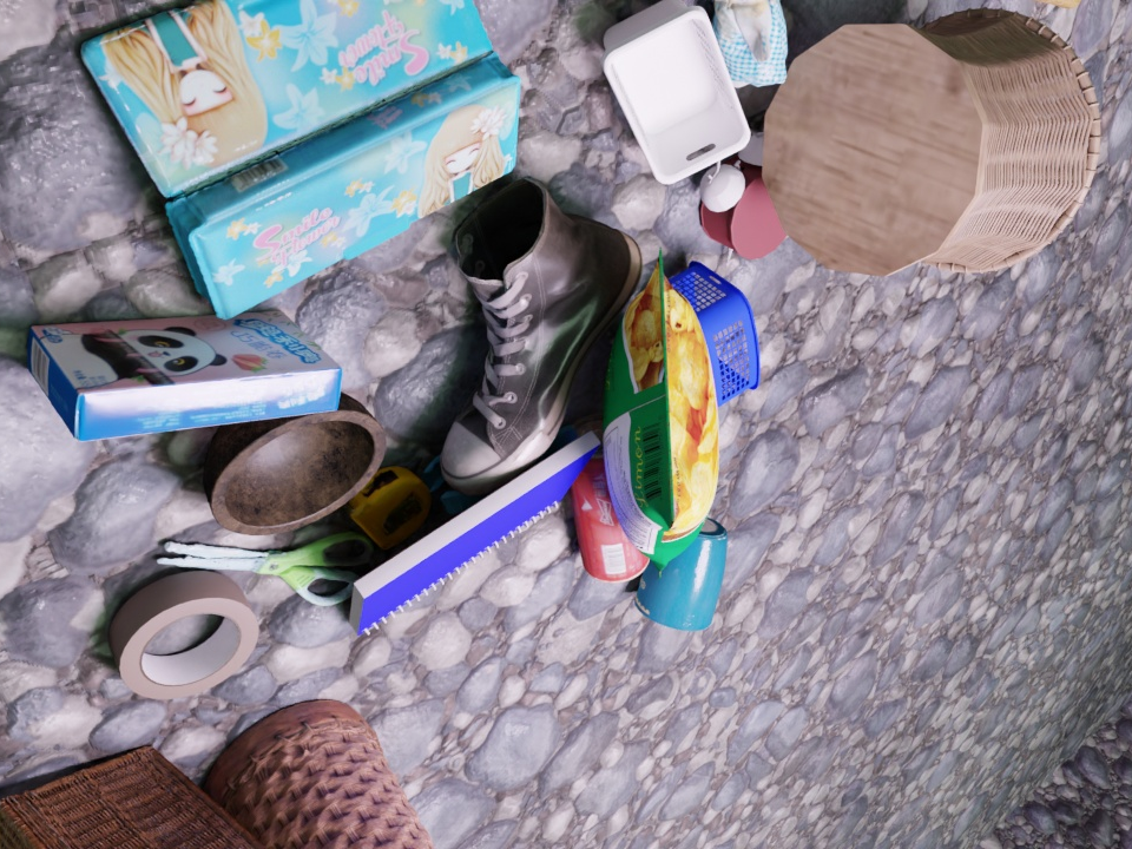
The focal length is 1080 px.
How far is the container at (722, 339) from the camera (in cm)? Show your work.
Endpoints: (695, 261), (747, 391)
Actual size ≈ 12.3 cm
Size in pixels = √((747 − 695)² + (391 − 261)²) = 140 px
Depth = focal length × actual size / size in pixels = 1080 × 12.3 / 140 = 94.9 cm
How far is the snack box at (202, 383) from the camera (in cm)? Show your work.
Endpoints: (38, 385), (337, 363)
Actual size ≈ 17.9 cm
Size in pixels = √((337 − 38)² + (385 − 363)²) = 300 px
Depth = focal length × actual size / size in pixels = 1080 × 17.9 / 300 = 64.4 cm
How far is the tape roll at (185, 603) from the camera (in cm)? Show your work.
Endpoints: (108, 634), (258, 634)
Actual size ≈ 10.6 cm
Size in pixels = 258 − 108 = 150 px
Depth = focal length × actual size / size in pixels = 1080 × 10.6 / 150 = 76.3 cm
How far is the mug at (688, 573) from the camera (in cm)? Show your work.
Endpoints: (706, 520), (706, 628)
Actual size ≈ 11.4 cm
Size in pixels = 628 − 520 = 108 px
Depth = focal length × actual size / size in pixels = 1080 × 11.4 / 108 = 114.0 cm
